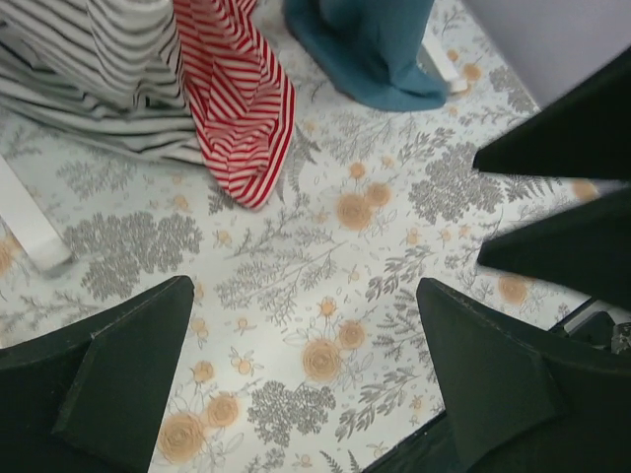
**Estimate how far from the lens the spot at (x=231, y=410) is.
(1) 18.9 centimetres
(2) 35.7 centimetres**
2

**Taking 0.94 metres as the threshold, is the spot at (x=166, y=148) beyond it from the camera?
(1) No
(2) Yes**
1

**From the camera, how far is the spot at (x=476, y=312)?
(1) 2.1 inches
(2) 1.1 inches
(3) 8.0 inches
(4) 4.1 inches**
4

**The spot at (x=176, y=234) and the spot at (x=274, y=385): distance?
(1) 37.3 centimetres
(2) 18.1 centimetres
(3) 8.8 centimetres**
2

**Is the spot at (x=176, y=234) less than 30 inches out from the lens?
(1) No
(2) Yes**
2

